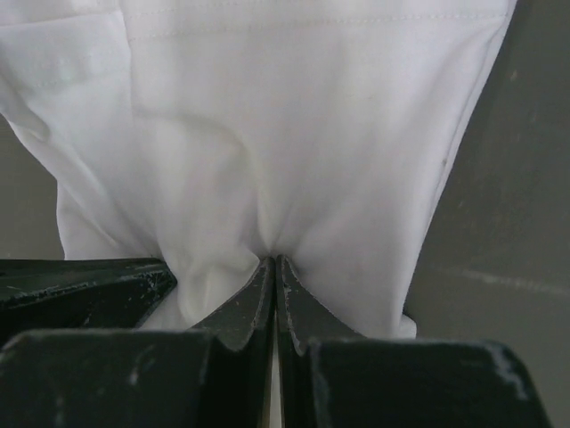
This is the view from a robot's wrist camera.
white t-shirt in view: YES
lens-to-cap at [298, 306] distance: cap not visible
